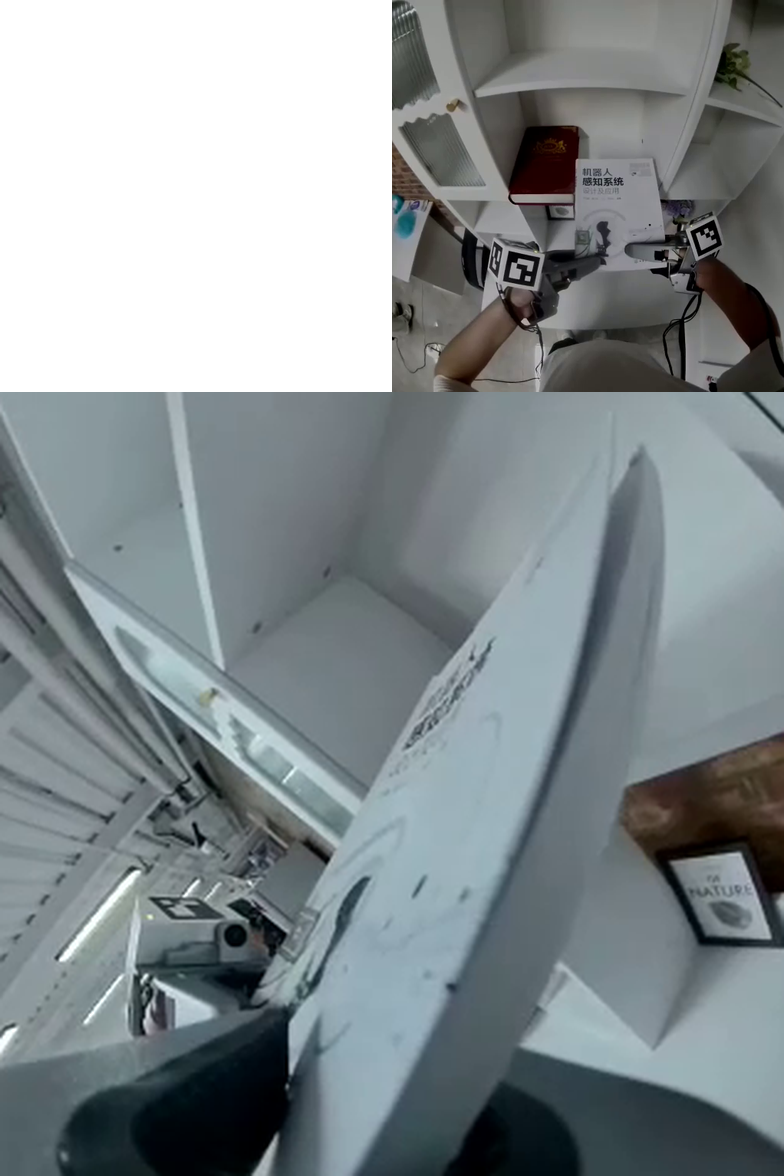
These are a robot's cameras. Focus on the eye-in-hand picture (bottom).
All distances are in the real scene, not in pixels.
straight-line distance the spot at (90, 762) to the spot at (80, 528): 93 inches.
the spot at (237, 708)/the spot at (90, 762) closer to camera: The spot at (237, 708).
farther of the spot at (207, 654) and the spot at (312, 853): The spot at (312, 853).
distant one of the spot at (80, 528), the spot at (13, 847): The spot at (13, 847).
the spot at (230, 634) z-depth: 14 inches.
